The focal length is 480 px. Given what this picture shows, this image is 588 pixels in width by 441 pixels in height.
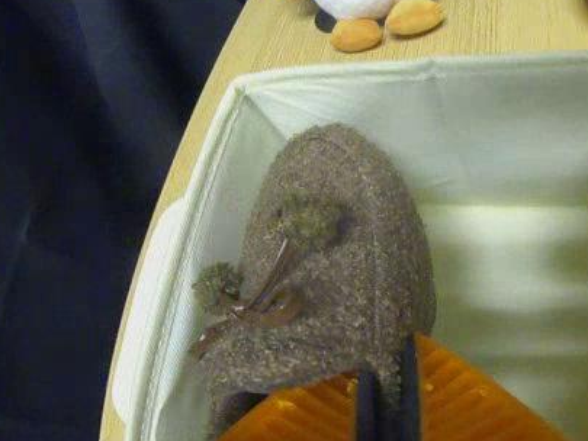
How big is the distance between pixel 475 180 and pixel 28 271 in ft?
2.17

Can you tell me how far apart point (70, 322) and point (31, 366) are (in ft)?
0.38

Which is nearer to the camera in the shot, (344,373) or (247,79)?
(344,373)

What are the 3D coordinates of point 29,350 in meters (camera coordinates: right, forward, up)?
(-0.423, 0.643, -0.246)

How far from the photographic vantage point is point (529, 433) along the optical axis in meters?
0.09

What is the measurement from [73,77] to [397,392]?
77.8 centimetres

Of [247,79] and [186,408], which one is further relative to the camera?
[247,79]

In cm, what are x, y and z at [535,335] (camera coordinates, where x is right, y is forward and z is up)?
(13.5, 24.6, -8.3)

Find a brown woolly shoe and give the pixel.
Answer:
[320, 261]

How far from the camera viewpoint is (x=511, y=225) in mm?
271

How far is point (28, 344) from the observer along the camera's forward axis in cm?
64.2

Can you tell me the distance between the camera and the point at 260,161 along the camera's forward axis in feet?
0.78

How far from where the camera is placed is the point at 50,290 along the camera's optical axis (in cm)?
68.3

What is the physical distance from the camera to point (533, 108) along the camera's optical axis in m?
0.18

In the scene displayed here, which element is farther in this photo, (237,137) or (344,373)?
(237,137)

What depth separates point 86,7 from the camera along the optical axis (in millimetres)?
652

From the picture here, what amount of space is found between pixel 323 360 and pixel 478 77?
0.453 feet

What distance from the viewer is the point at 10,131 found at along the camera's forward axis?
607 millimetres
